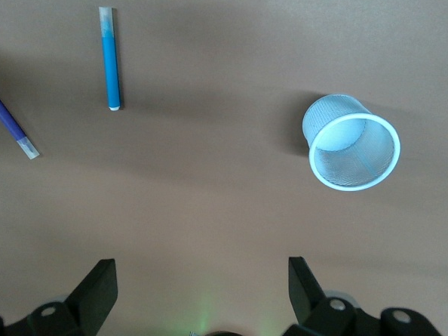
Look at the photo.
### If I wanted my jaws lined up with the blue marker near x=105, y=11, how far would I slide sideways, in centimetres? Leave out the unit. Count right as positive.
-13.2

### Suppose you drive the end effector forward by 30 centimetres. Would you still come up short of the blue marker near x=105, y=11? Return a boolean.
False

### Up or down, going by the wrist camera, to point the end effector at the blue marker near x=105, y=11?
up

